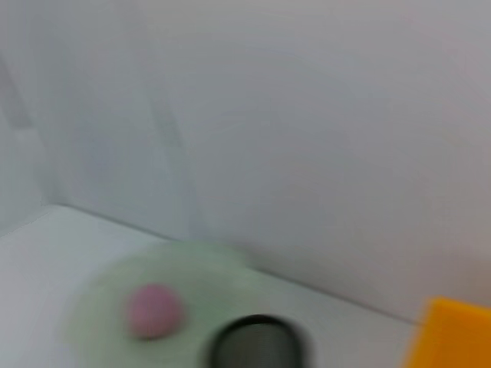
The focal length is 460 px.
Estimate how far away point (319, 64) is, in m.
0.415
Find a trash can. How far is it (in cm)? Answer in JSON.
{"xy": [453, 337], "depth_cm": 36.0}
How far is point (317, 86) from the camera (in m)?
0.428
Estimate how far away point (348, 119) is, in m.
0.425
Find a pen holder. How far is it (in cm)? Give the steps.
Pixel: (257, 346)
Opposite edges: (212, 341), (301, 341)
Size in the image = 301 - 212 = 89 px
Actual size ≈ 7.3 cm
Distance = focal length * actual size / size in the image = 460 * 7.3 / 89 = 37.7 cm
